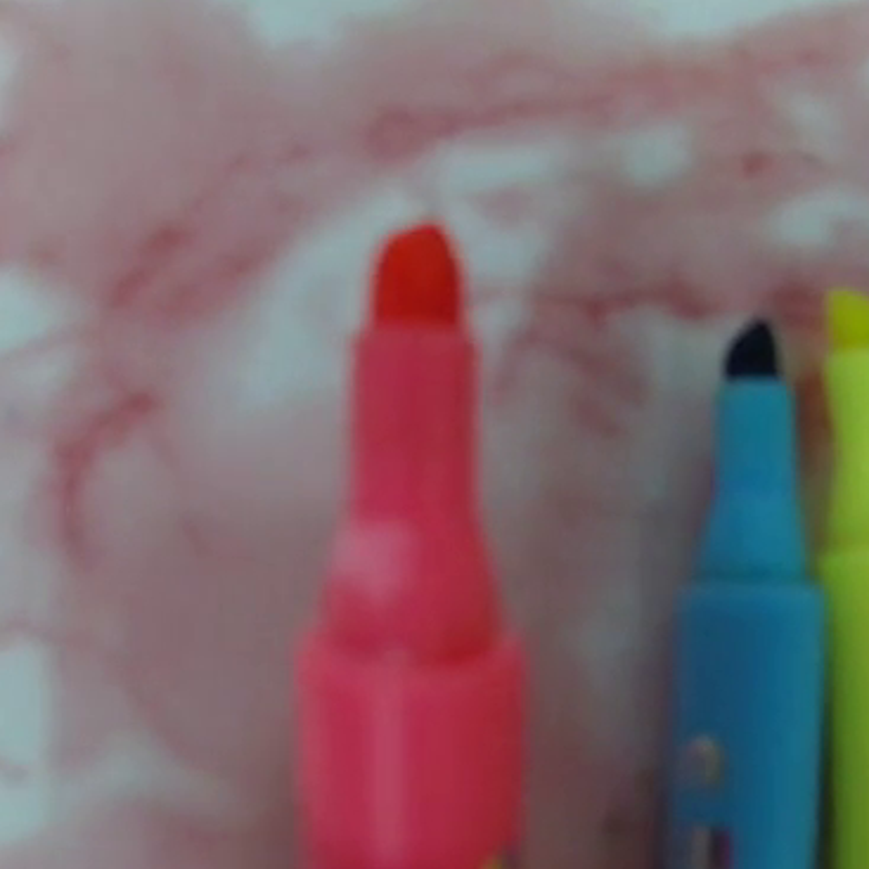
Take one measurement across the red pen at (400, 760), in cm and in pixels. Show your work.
True size ≈ 1.5 cm
Endpoints: (301, 760), (522, 760)
Size in the image = 522 − 301 = 221 px
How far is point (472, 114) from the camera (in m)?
0.104
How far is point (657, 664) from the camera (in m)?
0.099
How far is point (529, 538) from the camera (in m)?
0.100
